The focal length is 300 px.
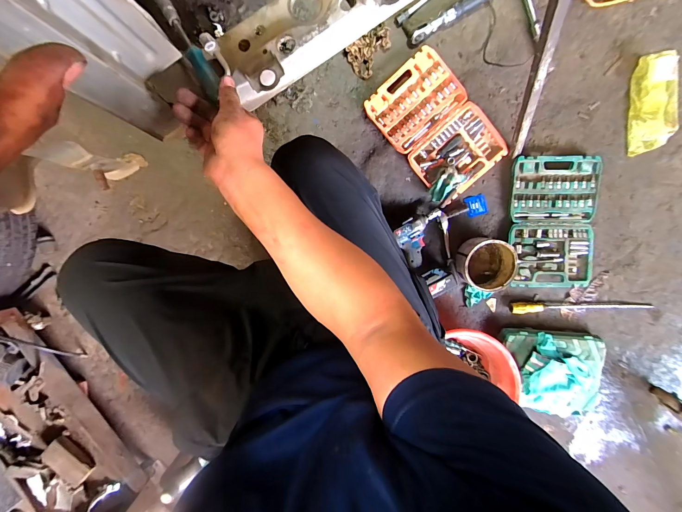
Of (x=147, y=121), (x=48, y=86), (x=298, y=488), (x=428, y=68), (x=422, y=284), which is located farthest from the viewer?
(x=428, y=68)

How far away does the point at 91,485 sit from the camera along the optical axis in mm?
998

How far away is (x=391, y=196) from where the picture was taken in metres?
0.95

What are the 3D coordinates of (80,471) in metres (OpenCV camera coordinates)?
(-0.852, 0.705, 0.985)

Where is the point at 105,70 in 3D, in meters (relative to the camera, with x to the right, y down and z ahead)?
(-0.258, -0.203, 0.330)

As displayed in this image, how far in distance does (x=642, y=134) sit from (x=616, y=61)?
8.87 inches

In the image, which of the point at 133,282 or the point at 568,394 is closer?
the point at 133,282

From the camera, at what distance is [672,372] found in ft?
3.23

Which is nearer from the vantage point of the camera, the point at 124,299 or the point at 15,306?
the point at 124,299

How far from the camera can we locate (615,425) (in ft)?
3.31

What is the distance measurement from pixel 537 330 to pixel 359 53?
1.01m

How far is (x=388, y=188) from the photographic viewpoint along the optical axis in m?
0.95

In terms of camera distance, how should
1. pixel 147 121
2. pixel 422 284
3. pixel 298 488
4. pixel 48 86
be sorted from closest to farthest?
pixel 48 86, pixel 298 488, pixel 147 121, pixel 422 284

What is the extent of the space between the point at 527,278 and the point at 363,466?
893 millimetres

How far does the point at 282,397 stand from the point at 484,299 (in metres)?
0.83

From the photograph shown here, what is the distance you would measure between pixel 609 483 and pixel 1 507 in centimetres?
202.8

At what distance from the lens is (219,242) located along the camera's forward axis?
960 millimetres

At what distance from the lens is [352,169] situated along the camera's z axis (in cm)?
54.7

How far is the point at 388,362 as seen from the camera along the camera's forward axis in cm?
30.4

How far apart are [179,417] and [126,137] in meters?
0.89

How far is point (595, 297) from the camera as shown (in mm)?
976

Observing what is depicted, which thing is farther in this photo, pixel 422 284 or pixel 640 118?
pixel 640 118

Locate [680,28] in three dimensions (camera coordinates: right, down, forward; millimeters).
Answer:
(969, -649, 859)
